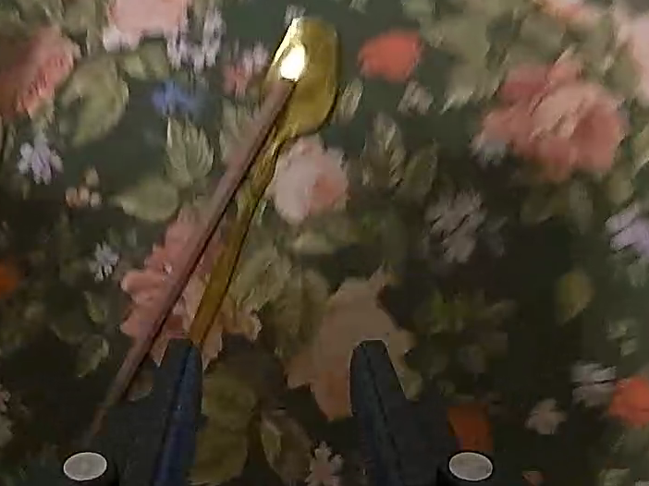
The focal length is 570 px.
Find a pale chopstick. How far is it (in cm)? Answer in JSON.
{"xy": [283, 90], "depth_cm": 23.5}
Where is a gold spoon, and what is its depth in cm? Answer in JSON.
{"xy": [309, 35], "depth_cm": 23.2}
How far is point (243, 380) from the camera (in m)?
0.20
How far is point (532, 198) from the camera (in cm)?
19.8
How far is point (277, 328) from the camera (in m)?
0.20
